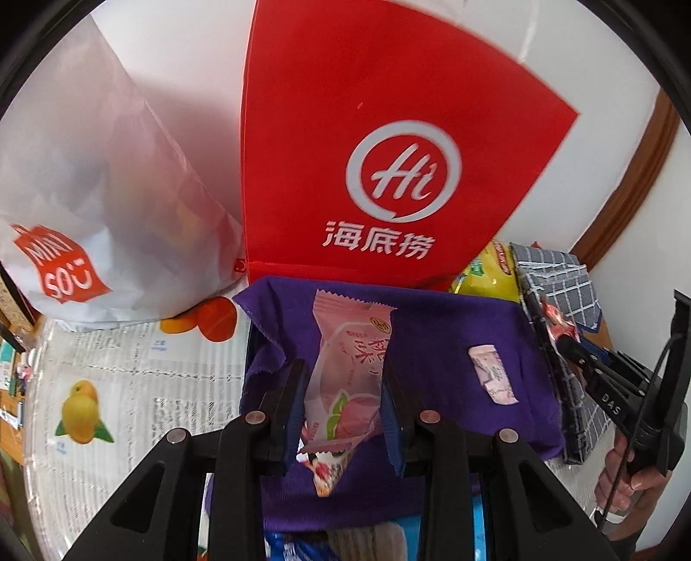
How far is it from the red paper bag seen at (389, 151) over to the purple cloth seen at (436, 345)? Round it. 20 centimeters
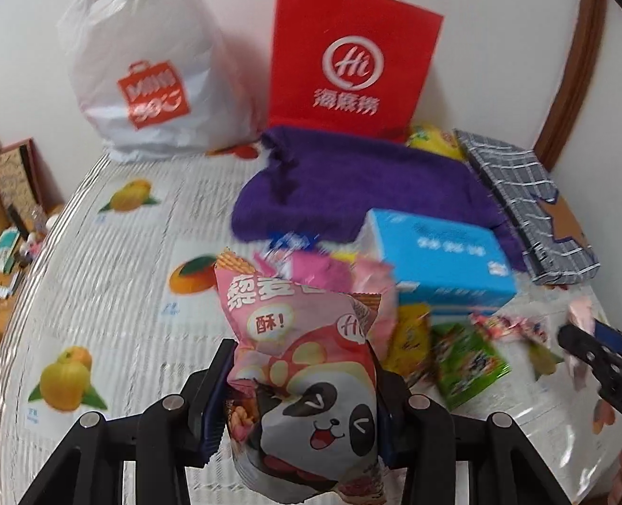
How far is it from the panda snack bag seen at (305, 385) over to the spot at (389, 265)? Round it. 15 centimeters
